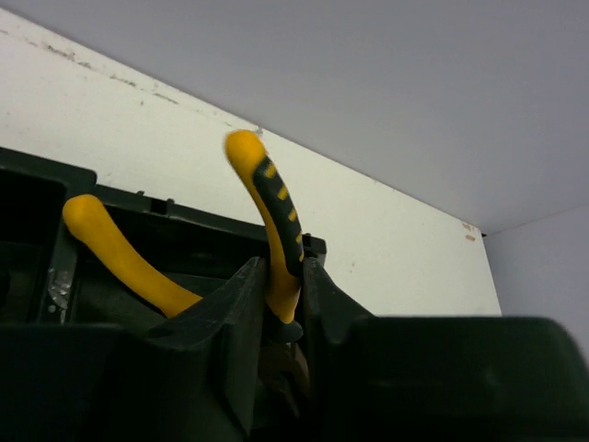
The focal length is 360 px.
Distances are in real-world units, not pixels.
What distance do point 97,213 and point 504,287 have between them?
632 millimetres

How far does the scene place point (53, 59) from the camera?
22.7 cm

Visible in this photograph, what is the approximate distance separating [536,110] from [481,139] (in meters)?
0.053

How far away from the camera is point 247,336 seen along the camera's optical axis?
0.105 m

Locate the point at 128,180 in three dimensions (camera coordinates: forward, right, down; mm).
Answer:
(231, -109, -29)

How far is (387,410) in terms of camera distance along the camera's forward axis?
3.1 cm

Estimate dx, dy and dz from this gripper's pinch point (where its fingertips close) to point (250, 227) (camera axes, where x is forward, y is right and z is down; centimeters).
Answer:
(3.5, -1.8, -1.5)

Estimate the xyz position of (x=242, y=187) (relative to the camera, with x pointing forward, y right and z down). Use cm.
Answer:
(29.2, -4.4, -3.1)

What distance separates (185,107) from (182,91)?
16 mm

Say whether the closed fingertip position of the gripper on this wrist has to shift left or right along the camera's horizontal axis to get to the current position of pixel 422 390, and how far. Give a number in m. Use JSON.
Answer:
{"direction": "right", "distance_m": 0.017}

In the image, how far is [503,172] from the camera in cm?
43.4

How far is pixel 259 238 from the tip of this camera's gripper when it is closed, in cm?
4.1

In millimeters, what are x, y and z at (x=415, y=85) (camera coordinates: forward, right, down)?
(301, 100, -118)

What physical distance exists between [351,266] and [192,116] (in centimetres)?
19.3

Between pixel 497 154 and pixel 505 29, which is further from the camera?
pixel 497 154

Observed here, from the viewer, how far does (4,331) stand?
34 millimetres

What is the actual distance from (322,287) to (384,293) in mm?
272

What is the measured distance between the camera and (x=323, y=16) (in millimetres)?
240

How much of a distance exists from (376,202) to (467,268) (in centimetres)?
19.2

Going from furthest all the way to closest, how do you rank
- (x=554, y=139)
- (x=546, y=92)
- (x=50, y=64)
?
(x=554, y=139) > (x=546, y=92) > (x=50, y=64)

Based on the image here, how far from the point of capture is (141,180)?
236 mm

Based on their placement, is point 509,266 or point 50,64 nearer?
point 50,64

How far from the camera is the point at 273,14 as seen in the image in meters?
0.237

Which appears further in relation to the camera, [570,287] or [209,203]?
[570,287]

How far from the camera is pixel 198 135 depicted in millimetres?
280

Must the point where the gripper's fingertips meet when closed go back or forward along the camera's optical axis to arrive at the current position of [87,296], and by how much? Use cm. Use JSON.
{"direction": "forward", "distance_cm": 4.2}

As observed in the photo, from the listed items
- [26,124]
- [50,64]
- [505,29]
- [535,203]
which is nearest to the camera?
[26,124]
